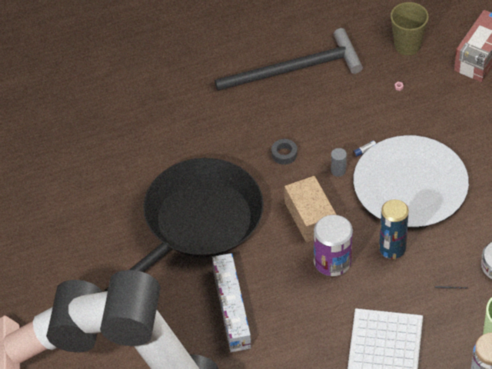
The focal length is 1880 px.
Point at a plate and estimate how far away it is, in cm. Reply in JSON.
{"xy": [412, 178], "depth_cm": 382.3}
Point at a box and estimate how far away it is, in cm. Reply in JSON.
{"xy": [307, 204], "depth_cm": 372.4}
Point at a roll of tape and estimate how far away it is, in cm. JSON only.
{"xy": [282, 157], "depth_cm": 384.5}
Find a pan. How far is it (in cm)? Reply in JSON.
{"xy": [201, 209], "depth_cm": 378.9}
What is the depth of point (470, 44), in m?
3.950
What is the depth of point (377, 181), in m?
3.821
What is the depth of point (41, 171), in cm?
386.2
